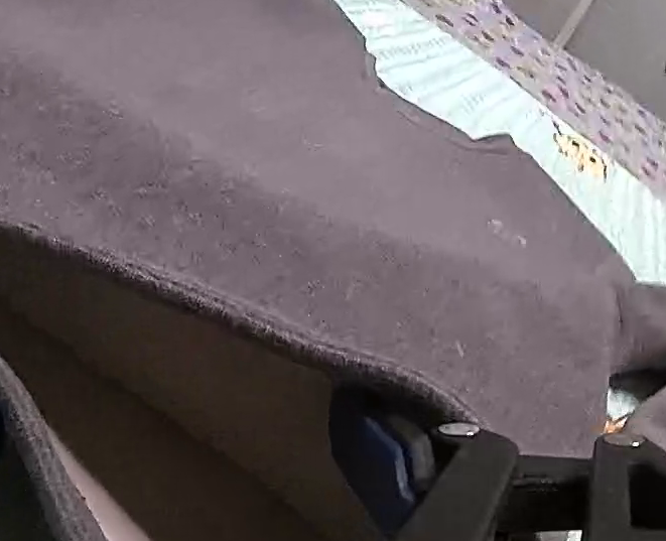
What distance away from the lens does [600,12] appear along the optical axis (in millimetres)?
2261

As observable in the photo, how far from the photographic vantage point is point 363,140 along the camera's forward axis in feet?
1.42

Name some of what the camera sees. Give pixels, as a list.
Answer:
- grey sweatshirt (123, 101)

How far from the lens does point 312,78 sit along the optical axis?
47.4 cm

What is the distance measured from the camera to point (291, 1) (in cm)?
52.7

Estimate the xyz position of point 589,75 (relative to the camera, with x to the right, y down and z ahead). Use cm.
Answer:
(51.4, -36.6, 137.8)

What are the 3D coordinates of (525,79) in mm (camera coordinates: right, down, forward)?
(282, -265, 1028)

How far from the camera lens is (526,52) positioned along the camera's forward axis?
118.8 cm

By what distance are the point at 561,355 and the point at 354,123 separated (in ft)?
0.63

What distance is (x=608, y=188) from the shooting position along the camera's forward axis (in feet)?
2.54

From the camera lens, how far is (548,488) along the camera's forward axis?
9.3cm

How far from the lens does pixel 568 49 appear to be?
7.683 feet

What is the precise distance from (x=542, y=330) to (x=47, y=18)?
28.5 cm
